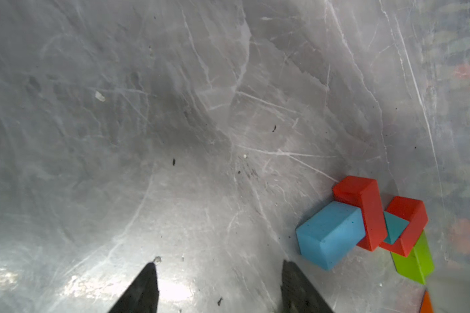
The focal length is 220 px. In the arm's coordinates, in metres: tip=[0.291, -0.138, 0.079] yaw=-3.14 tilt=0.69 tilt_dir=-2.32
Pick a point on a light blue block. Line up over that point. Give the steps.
Light blue block: at (328, 234)
Where the gripper would land: (180, 226)
Gap right in the image ≈ 0.118 m
Gap up in the image ≈ -0.016 m
Image right, in the arm's axes = (cos(yaw), sin(yaw)) = (cos(-3.14), sin(-3.14)) = (-1.000, -0.002)
Image up, in the arm's axes = (-sin(yaw), cos(yaw)) = (0.002, -1.000)
Move = gap right × image right + gap up × image up = 0.118 × (-1.000, -0.002) + (-0.016) × (0.002, -1.000) = (-0.118, 0.016) m
New position = tip + move = (0.291, -0.138) + (-0.118, 0.016) = (0.173, -0.122) m
Distance to move = √((-0.118)² + 0.016²) = 0.119 m
Lined up already (within 0.02 m)? 0.119 ≥ 0.02, so no
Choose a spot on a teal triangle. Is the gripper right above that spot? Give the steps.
Teal triangle: at (394, 227)
Where the gripper would land: (180, 226)
Gap right in the image ≈ 0.217 m
Gap up in the image ≈ -0.026 m
Image right, in the arm's axes = (cos(yaw), sin(yaw)) = (cos(-3.14), sin(-3.14)) = (-1.000, -0.002)
Image up, in the arm's axes = (-sin(yaw), cos(yaw)) = (0.002, -1.000)
Move = gap right × image right + gap up × image up = 0.217 × (-1.000, -0.002) + (-0.026) × (0.002, -1.000) = (-0.217, 0.026) m
New position = tip + move = (0.291, -0.138) + (-0.217, 0.026) = (0.074, -0.112) m
Distance to move = √((-0.217)² + 0.026²) = 0.219 m
Lined up (within 0.02 m)? 0.219 ≥ 0.02, so no
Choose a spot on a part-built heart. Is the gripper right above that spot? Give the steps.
Part-built heart: at (373, 223)
Where the gripper would land: (180, 226)
Gap right in the image ≈ 0.178 m
Gap up in the image ≈ -0.016 m
Image right, in the arm's axes = (cos(yaw), sin(yaw)) = (cos(-3.14), sin(-3.14)) = (-1.000, -0.002)
Image up, in the arm's axes = (-sin(yaw), cos(yaw)) = (0.002, -1.000)
Move = gap right × image right + gap up × image up = 0.178 × (-1.000, -0.002) + (-0.016) × (0.002, -1.000) = (-0.178, 0.016) m
New position = tip + move = (0.291, -0.138) + (-0.178, 0.016) = (0.113, -0.122) m
Distance to move = √((-0.178)² + 0.016²) = 0.179 m
Lined up (within 0.02 m)? 0.179 ≥ 0.02, so no
